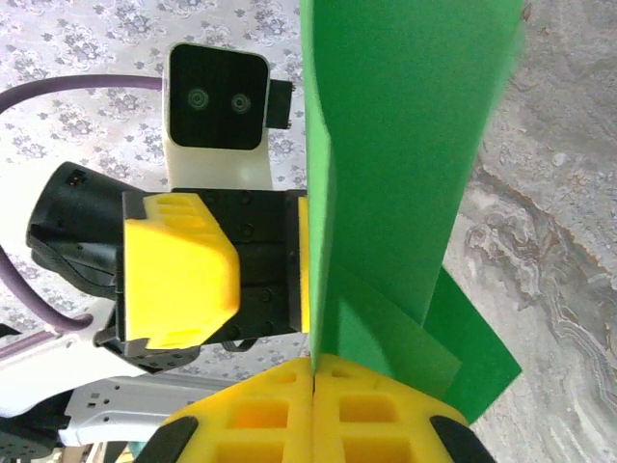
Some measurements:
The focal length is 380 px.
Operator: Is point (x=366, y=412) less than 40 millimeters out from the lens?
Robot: Nope
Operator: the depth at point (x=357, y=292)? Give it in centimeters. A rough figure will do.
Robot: 11 centimeters
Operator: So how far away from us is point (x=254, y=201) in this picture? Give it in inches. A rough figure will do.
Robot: 7 inches
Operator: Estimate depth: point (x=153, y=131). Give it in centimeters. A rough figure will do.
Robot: 60 centimeters
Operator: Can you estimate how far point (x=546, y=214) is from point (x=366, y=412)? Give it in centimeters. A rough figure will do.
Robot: 27 centimeters
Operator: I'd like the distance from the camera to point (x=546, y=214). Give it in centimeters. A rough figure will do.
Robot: 28 centimeters
